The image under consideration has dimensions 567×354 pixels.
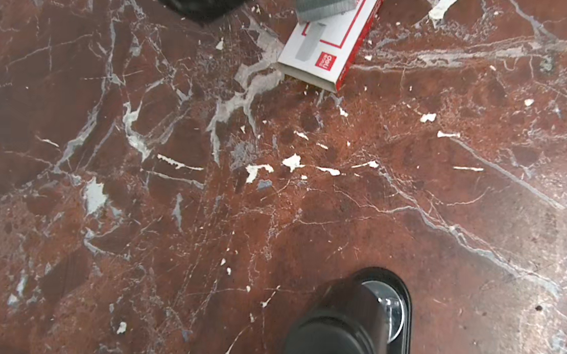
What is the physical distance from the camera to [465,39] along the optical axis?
20.1 centimetres

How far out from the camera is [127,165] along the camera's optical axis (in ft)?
0.77

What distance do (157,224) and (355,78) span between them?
5.63 inches

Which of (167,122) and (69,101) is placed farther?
(69,101)

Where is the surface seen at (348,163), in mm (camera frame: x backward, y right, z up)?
(-195, 38, 6)

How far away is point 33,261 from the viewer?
0.23 metres

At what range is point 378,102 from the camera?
0.20m

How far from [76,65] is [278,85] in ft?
0.48

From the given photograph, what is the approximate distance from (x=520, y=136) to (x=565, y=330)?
0.10 m

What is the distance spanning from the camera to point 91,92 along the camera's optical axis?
260 mm

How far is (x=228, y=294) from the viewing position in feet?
0.62

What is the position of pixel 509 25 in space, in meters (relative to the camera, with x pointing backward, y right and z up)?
(-0.197, 0.135, 0.085)

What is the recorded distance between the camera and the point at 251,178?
208mm

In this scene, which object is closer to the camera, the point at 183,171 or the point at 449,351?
the point at 449,351

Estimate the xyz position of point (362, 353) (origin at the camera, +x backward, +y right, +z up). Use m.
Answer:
(-0.080, 0.020, -0.041)

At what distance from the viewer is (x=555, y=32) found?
188 millimetres

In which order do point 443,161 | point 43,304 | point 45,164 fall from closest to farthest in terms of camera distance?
1. point 443,161
2. point 43,304
3. point 45,164

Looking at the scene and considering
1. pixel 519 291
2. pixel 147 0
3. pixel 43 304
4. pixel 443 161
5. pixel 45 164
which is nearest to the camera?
pixel 519 291

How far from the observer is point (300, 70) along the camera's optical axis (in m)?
0.21

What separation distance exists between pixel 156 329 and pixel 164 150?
99 millimetres

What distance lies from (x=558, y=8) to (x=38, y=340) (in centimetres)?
35.1

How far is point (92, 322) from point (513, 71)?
27.4 cm

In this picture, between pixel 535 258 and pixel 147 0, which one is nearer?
pixel 535 258
